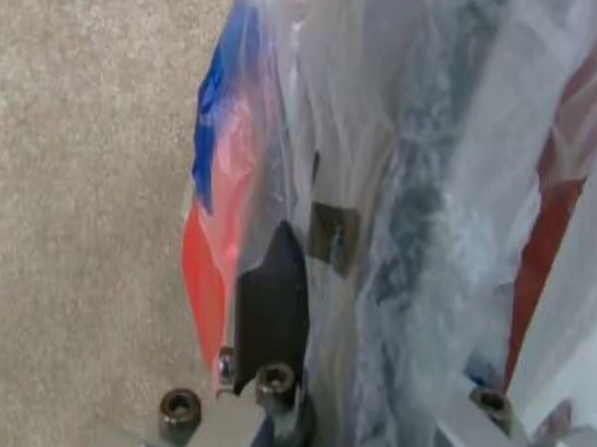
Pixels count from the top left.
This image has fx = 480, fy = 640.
[request] distance camera the spot at pixel (235, 45)
A rough figure will do.
[reply] Seen from the camera, the spot at pixel (235, 45) lies at a depth of 143mm.
[request] Is the spot at pixel (109, 168) less than 1000mm from the camera?
[reply] yep
[request] If you stretched a string from the spot at pixel (235, 45) straight to the spot at pixel (109, 168), how long would it be? A rough figure will do.
[reply] The segment joining the spot at pixel (235, 45) and the spot at pixel (109, 168) has a length of 328mm.
